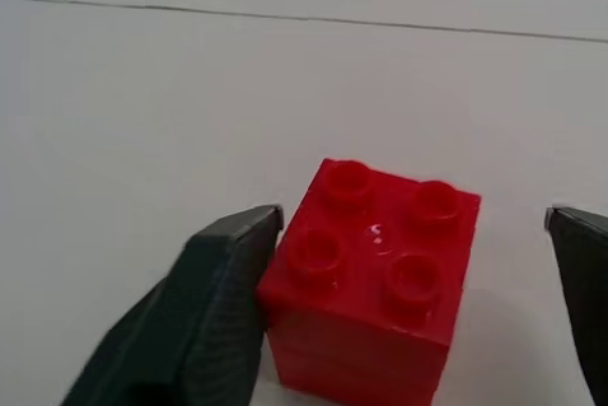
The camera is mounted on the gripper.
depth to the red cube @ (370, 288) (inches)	3
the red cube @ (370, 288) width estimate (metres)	0.03
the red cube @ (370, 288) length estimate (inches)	2
